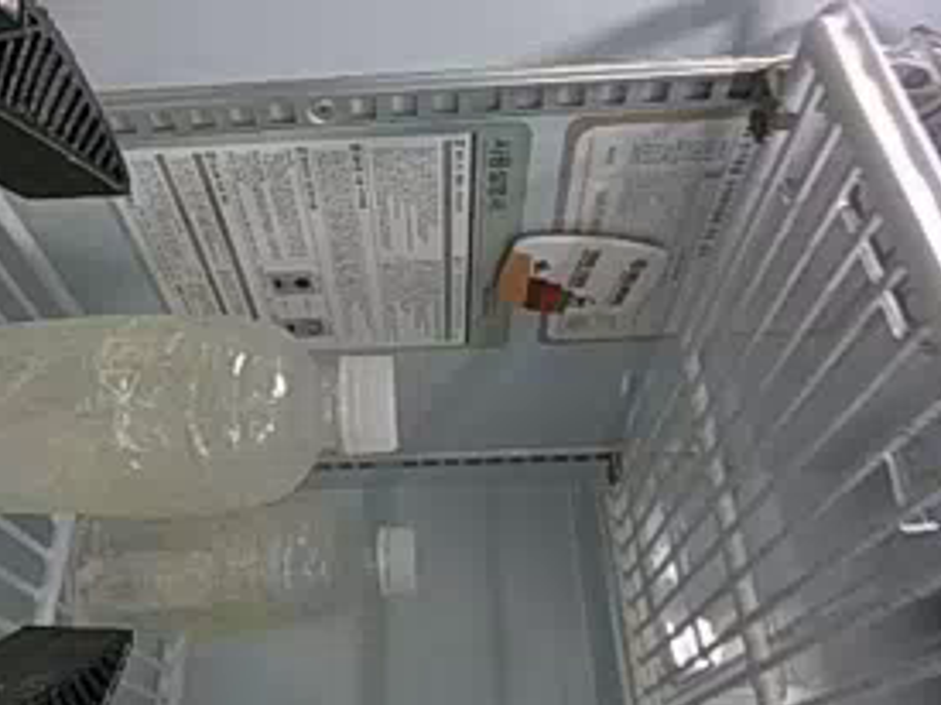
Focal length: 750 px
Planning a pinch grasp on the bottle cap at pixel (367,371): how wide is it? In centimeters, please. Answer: About 1.7 centimeters
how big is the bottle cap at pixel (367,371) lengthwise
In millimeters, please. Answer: About 30 millimeters
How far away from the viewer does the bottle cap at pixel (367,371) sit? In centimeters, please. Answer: About 22.6 centimeters
